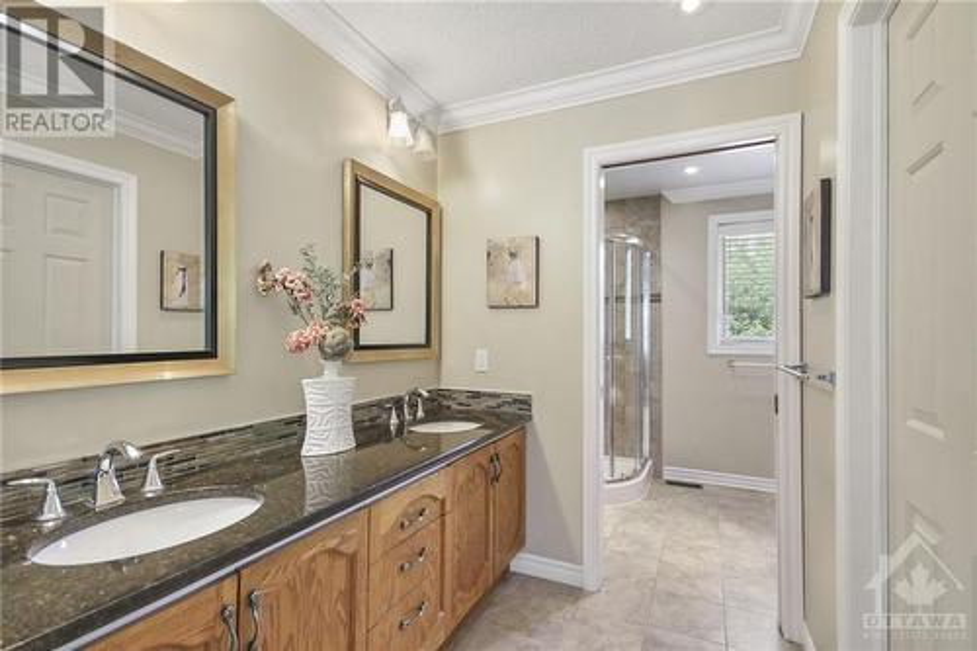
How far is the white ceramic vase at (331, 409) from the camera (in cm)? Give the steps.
Edges: (328, 360), (328, 454)
Actual size ≈ 32.6 cm
Apparent size = 454 - 360 = 94 px
Focal length ≈ 460 px
Depth = focal length * actual size / apparent size = 460 * 32.6 / 94 = 159.5 cm
